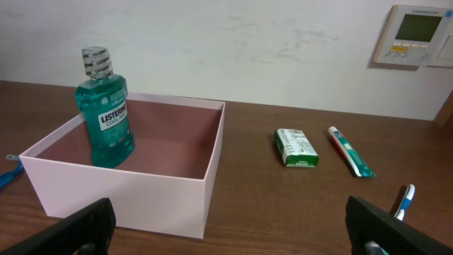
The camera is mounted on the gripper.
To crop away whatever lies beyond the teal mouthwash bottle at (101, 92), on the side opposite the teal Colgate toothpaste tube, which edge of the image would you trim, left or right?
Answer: Left
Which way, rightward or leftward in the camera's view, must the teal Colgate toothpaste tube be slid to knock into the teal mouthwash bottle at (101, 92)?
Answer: Leftward
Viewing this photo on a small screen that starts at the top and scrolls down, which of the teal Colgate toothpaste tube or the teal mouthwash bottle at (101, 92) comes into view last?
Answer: The teal Colgate toothpaste tube
